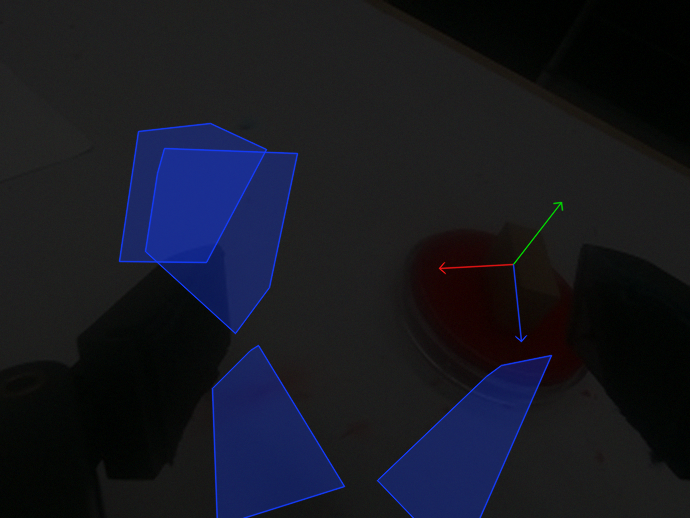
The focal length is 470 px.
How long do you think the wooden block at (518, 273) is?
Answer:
That's around 1.5 in.
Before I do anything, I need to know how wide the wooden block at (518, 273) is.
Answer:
It's about 1.0 in across.
